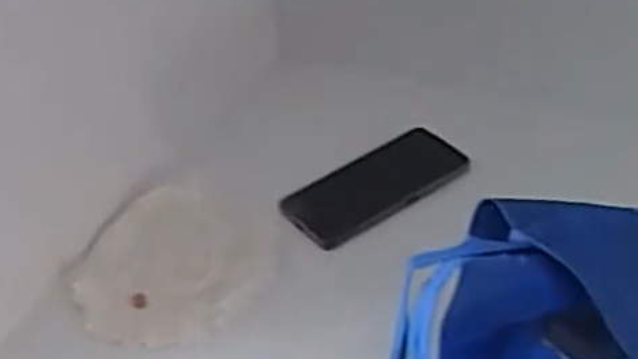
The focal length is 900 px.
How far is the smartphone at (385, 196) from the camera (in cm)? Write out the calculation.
Edges: (297, 229), (453, 146)
Real span parallel to the image plane ≈ 16.2 cm
Span in the image = sqrt((453 - 297)^2 + (229 - 146)^2) = 177 px
Distance from the camera = focal length * real span / span in the image = 900 * 16.2 / 177 = 82.4 cm
